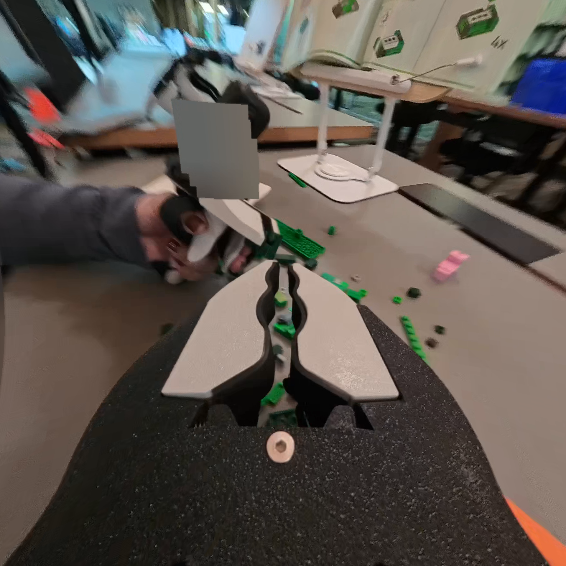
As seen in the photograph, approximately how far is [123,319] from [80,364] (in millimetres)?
47

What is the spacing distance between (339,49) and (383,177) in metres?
0.234

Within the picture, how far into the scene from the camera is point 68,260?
0.262m

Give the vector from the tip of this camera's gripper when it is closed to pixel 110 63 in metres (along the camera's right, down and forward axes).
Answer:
(-0.897, -1.134, 1.093)

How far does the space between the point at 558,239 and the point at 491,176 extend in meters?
1.959

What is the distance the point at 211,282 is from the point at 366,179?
1.286 feet

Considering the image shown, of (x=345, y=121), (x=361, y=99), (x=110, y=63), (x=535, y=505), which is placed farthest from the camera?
(x=361, y=99)

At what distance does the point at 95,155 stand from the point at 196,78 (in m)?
0.280

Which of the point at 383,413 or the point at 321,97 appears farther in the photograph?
the point at 321,97

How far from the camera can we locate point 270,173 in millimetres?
493

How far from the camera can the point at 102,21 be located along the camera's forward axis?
3.375 meters

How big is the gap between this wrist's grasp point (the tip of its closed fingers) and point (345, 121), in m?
0.729

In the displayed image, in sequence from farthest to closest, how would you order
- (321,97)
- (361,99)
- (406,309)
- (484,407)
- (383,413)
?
1. (361,99)
2. (321,97)
3. (406,309)
4. (484,407)
5. (383,413)

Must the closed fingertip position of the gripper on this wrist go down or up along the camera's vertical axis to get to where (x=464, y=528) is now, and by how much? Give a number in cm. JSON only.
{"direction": "down", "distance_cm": 5.1}

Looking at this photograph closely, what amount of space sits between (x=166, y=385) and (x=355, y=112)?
4.100 meters

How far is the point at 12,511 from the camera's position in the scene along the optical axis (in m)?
0.129

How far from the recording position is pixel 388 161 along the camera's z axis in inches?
23.73

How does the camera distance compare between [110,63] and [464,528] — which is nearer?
[464,528]

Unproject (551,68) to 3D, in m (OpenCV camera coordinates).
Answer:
(1.324, -1.059, 1.171)

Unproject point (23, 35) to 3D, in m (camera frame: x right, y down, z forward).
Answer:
(-0.457, -0.436, 0.419)

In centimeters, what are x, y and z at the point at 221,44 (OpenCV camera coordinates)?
(-104.1, -402.3, 400.4)

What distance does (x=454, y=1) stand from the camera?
278mm

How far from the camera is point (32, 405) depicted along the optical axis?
16.6cm

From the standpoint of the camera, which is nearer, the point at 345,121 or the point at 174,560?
the point at 174,560

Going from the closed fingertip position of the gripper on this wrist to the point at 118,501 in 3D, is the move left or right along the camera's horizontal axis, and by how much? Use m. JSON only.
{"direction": "left", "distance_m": 0.029}

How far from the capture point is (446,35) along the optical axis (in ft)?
0.952

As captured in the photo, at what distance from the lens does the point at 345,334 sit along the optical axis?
8.2 centimetres
